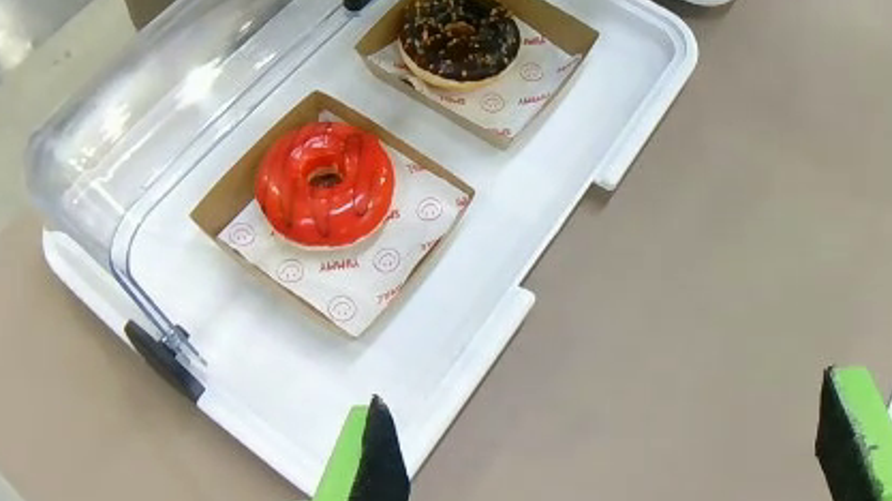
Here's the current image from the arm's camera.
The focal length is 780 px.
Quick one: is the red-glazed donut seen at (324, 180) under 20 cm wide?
yep
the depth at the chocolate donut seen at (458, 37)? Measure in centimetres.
approx. 57.6 cm
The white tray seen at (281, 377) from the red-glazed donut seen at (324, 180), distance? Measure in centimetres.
approx. 13.1 cm
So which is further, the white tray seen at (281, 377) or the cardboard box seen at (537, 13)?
the cardboard box
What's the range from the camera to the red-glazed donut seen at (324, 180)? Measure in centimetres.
approx. 49.7 cm
